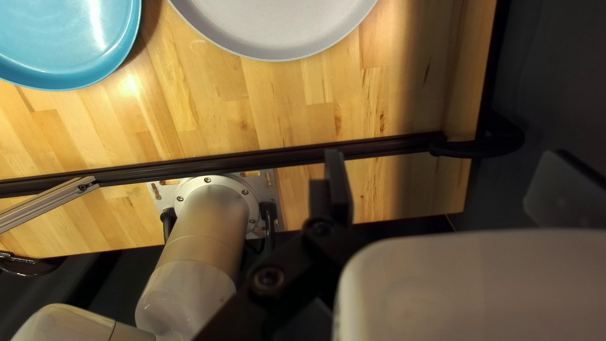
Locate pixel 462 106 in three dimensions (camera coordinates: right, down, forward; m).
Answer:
(0.213, -0.082, 0.439)

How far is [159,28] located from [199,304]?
0.303 metres

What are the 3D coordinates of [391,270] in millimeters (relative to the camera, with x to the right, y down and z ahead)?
(19, 21, 71)

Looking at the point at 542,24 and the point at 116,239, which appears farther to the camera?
the point at 116,239

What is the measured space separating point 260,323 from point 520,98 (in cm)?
53.6

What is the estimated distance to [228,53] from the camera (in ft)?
1.302

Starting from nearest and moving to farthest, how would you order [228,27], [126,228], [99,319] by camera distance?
[99,319]
[228,27]
[126,228]

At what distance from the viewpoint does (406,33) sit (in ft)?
1.277

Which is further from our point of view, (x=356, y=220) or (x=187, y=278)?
(x=356, y=220)

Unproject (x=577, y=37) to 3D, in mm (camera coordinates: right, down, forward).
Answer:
(322, -152, 389)

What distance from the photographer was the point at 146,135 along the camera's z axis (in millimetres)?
453

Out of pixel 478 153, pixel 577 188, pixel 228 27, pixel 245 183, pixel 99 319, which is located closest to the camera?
pixel 577 188

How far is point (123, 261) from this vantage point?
2.640ft

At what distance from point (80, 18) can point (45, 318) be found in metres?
0.308

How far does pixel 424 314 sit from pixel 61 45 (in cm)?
47.0

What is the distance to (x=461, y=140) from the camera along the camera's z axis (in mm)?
465

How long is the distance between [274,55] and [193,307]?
0.915 ft

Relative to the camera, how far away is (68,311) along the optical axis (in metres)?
0.257

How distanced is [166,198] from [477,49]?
46.3 cm

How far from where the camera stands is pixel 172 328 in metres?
0.301

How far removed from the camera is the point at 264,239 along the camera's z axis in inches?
21.59

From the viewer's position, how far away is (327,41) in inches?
14.89

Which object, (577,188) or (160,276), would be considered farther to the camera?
(160,276)
